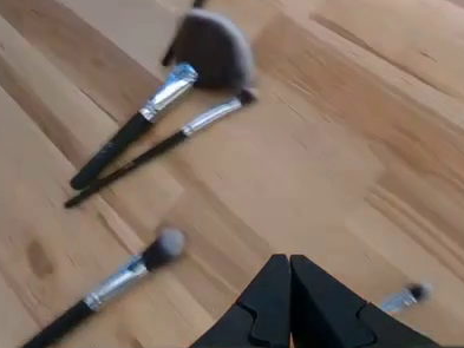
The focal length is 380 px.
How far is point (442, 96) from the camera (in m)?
0.20
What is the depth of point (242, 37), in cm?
24.8
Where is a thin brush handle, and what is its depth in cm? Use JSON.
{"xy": [138, 124], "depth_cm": 25.4}
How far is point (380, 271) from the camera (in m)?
0.19
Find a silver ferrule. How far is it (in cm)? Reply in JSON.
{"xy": [183, 77], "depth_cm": 24.8}
